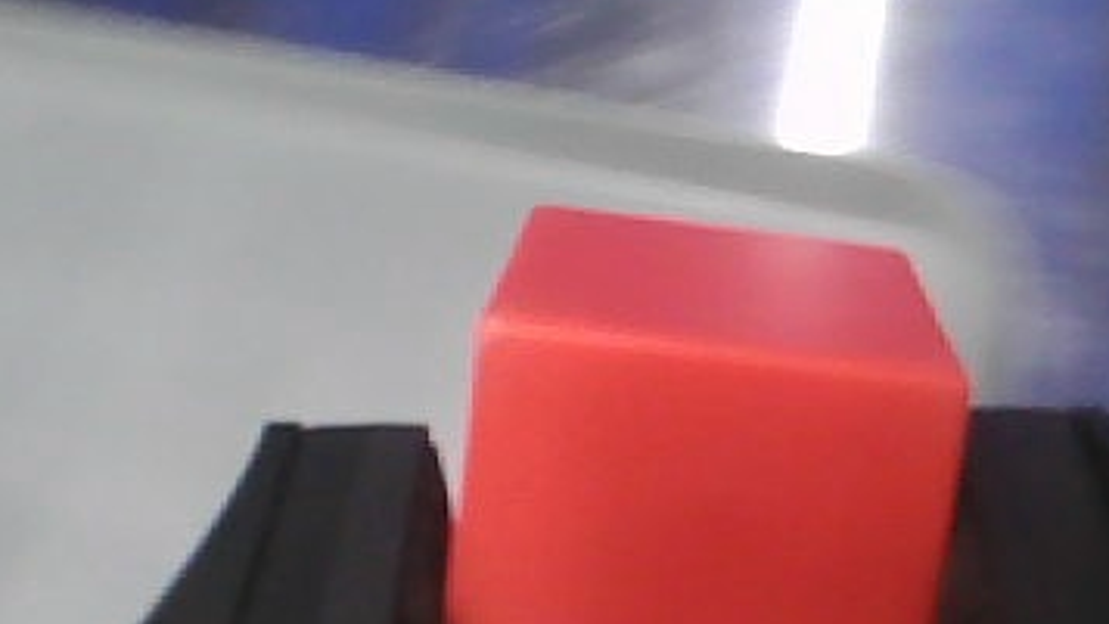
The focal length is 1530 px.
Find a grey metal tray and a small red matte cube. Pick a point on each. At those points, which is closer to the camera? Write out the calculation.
Grey metal tray: pixel (66, 221), depth ≈ 36.1 cm
Small red matte cube: pixel (716, 454), depth ≈ 9.7 cm
Comparison: 9.7 < 36.1
Closer: small red matte cube
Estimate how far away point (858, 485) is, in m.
0.10
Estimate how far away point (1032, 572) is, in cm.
9.4
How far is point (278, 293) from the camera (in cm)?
35.0
